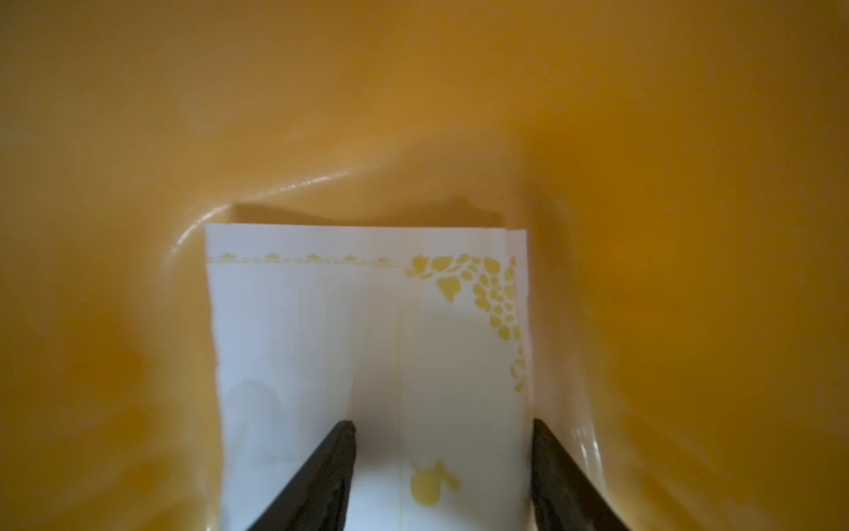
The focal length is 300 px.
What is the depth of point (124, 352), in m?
0.088
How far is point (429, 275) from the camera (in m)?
0.093
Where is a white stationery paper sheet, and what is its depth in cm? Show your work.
Pixel: (369, 327)
Endpoints: (217, 377), (529, 377)
Apparent span = 529 − 217 = 312 px
Physical span ≈ 10.2 cm
Distance from the camera = focal length × physical span ÷ apparent span = 300 × 10.2 ÷ 312 = 9.8 cm
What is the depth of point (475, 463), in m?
0.093
